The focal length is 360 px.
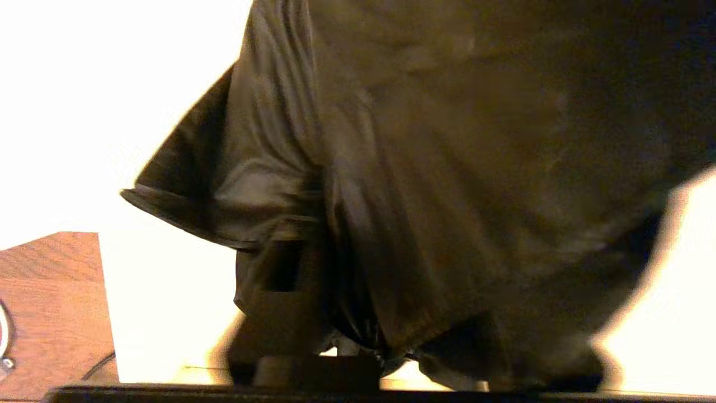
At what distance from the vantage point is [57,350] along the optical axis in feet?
2.22

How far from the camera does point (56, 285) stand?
0.65 m

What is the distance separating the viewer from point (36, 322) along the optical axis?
0.67 m

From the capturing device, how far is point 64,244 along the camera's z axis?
2.079ft

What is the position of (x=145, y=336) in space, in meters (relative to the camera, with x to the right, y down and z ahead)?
(-0.154, 0.095, 0.256)

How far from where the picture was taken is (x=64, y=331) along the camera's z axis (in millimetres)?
668

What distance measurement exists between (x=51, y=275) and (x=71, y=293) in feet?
0.15

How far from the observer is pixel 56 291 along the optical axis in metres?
0.65

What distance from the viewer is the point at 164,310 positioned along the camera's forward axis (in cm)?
25.6

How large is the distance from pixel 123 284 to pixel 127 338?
41mm

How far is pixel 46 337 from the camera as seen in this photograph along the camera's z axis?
0.67 metres

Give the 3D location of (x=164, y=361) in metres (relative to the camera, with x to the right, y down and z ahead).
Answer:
(-0.143, 0.116, 0.263)

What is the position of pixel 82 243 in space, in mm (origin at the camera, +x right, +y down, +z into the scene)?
(-491, 71, 632)

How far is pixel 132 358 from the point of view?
0.26 meters
